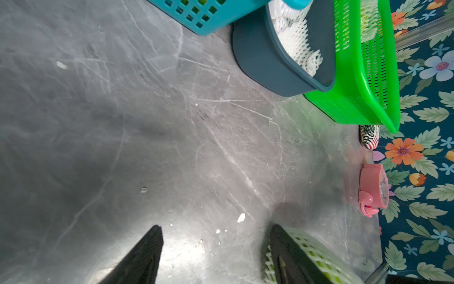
How long is a straight line from the fingertips to the blue basket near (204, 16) in centimetres?
Answer:
about 17.4 centimeters
